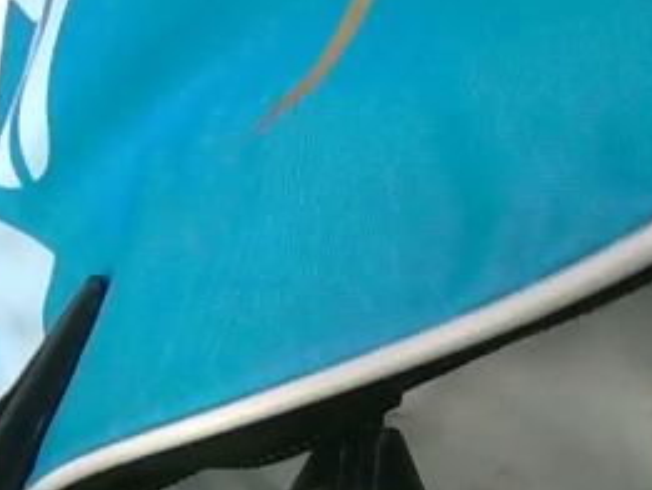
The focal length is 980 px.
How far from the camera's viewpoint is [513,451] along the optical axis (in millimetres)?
227

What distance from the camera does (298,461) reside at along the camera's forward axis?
28.7 centimetres

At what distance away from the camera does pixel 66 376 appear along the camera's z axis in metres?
0.170

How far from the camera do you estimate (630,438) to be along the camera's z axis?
0.202 meters

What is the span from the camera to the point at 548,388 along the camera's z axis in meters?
0.214
